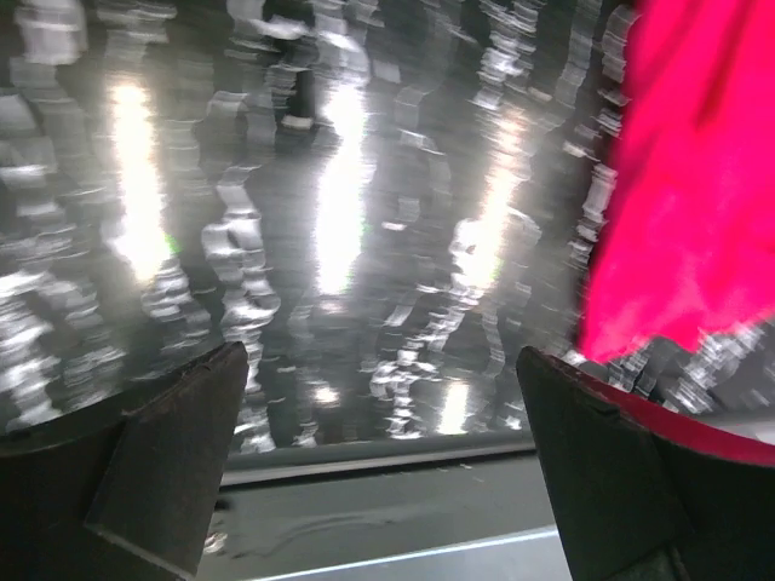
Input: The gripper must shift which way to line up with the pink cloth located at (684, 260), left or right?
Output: right
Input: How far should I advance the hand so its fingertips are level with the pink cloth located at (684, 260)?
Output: approximately 6.8 in
